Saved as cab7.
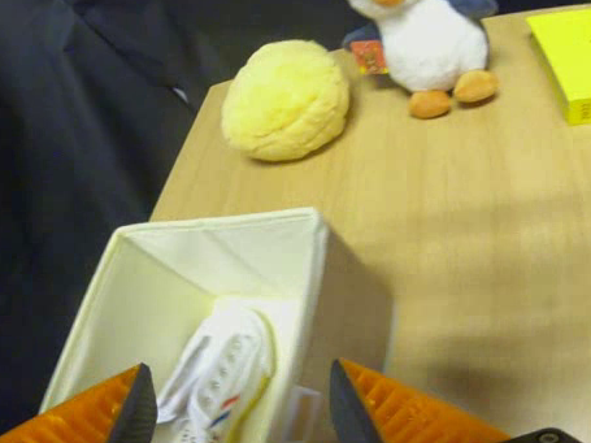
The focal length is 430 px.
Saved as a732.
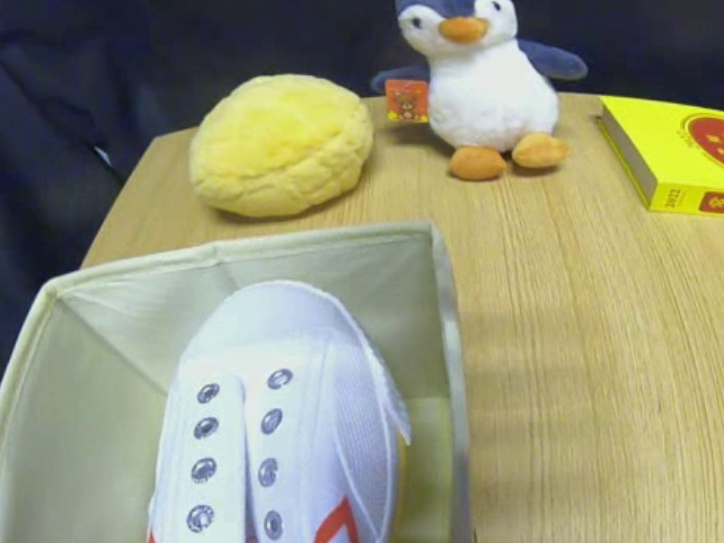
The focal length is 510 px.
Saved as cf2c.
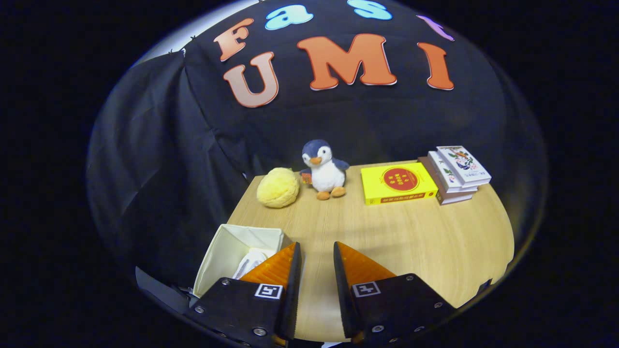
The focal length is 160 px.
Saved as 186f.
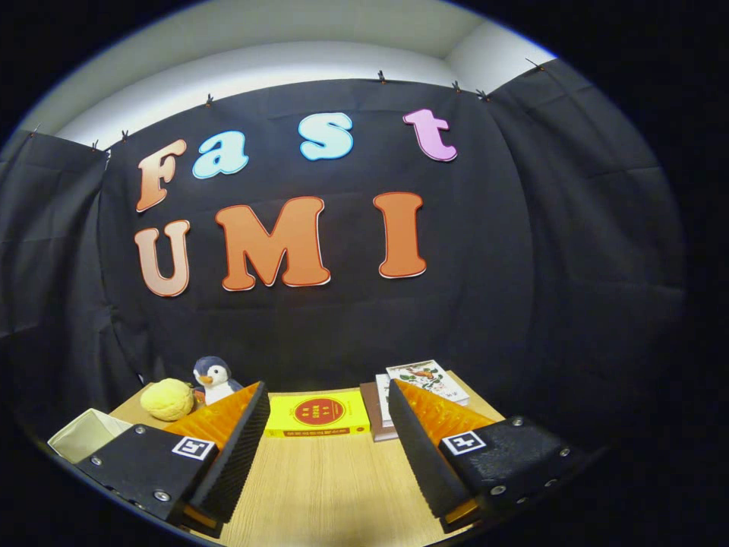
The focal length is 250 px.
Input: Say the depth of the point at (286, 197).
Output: 74.4 centimetres from the camera.
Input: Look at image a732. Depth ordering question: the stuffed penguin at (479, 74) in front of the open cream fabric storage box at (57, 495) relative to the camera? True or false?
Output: False
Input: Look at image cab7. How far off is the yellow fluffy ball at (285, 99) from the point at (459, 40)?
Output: It comes to 20.0 centimetres.
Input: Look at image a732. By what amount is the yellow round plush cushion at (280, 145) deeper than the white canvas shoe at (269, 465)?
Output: Around 25.2 centimetres deeper.
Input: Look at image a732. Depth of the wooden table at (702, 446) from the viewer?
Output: 26.0 centimetres.
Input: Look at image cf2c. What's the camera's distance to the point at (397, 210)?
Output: 44.2 centimetres.
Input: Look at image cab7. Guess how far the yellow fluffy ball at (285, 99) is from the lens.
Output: I'd estimate 43.0 centimetres.
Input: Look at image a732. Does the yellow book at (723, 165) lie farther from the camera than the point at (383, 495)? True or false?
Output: True
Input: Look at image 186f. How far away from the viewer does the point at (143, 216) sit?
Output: Looks like 71.6 centimetres.
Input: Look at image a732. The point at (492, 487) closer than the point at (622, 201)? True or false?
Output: True
